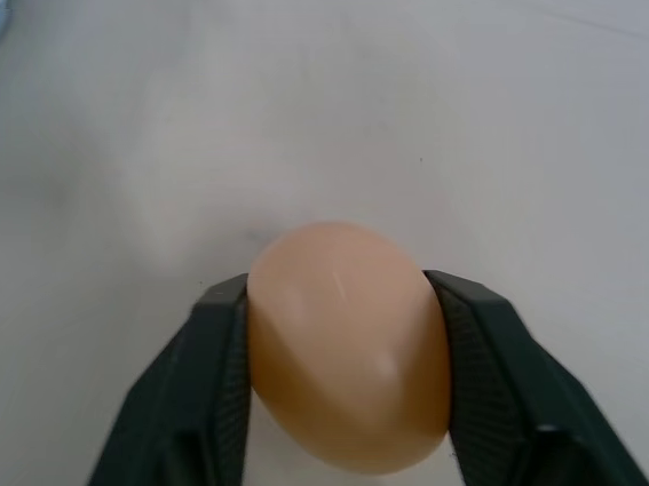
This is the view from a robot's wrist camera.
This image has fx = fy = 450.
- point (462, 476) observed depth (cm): 7.2
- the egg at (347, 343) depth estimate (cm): 7.5
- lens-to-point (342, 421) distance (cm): 7.4
